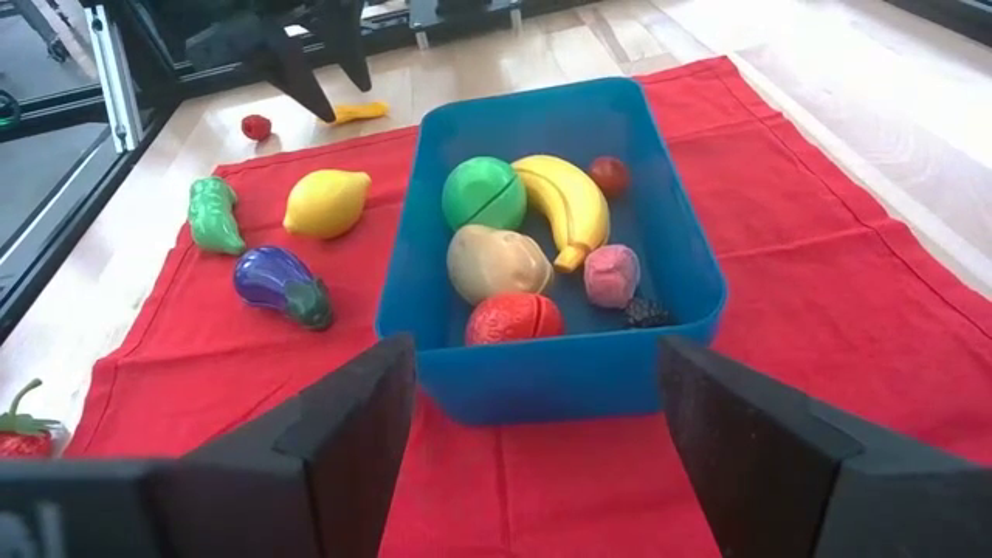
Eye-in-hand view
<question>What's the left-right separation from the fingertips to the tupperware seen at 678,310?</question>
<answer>Right by 7 centimetres</answer>
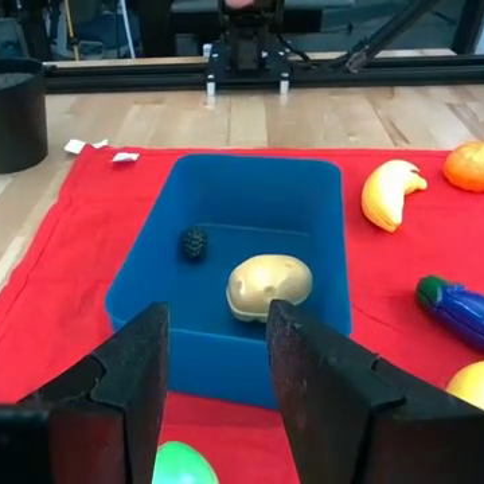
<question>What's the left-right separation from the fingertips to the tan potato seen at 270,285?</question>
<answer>Right by 5 centimetres</answer>
